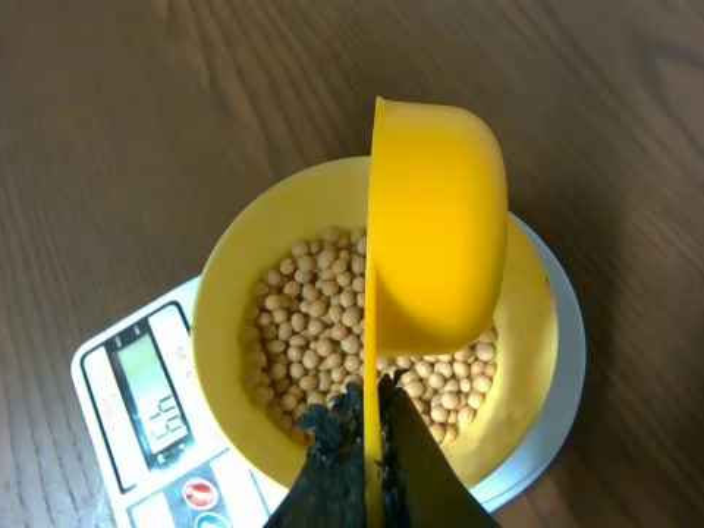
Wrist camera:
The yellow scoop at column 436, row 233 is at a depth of 9.4cm.
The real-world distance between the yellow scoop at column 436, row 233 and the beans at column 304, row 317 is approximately 10.8cm.
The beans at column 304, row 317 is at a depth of 19.2cm.
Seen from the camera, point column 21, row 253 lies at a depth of 26.9cm.
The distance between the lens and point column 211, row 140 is 29.0cm.
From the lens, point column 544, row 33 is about 30.5cm away.
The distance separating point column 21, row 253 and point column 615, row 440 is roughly 32.2cm.
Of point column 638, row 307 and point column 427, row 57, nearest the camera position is point column 638, row 307.
